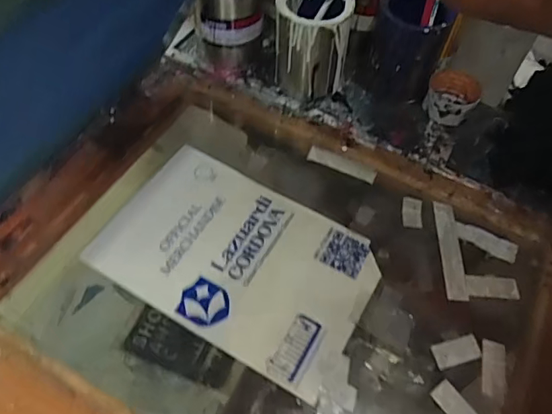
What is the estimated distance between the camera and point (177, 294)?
0.588 meters

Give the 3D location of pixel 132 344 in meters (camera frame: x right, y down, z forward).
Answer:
(-0.315, 0.300, 1.135)

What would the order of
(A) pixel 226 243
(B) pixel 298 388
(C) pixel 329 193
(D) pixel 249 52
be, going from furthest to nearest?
1. (C) pixel 329 193
2. (D) pixel 249 52
3. (A) pixel 226 243
4. (B) pixel 298 388

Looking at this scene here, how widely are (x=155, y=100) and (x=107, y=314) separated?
610mm

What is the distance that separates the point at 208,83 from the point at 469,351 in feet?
1.689

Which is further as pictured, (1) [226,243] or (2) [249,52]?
(2) [249,52]

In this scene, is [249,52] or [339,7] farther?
[249,52]

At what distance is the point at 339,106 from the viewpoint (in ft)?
2.462

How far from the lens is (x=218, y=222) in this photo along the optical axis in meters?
0.639

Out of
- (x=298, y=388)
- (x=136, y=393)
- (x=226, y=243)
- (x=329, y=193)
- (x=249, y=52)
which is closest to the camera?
(x=298, y=388)

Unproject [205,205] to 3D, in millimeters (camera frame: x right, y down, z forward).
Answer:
(-90, -2, 650)

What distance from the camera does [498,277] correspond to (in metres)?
0.611

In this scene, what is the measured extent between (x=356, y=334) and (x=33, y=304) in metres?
0.857

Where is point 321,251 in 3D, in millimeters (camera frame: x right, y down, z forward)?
(57, 54, 623)

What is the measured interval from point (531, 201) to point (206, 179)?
43.4 centimetres

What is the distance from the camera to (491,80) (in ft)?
2.427

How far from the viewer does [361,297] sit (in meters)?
0.591

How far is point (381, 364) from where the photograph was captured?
21.89 inches

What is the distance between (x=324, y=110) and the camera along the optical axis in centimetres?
74.4

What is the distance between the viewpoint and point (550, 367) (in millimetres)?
538

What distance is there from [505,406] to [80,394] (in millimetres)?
434

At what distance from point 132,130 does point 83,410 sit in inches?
15.19

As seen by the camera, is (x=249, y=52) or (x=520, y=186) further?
(x=249, y=52)
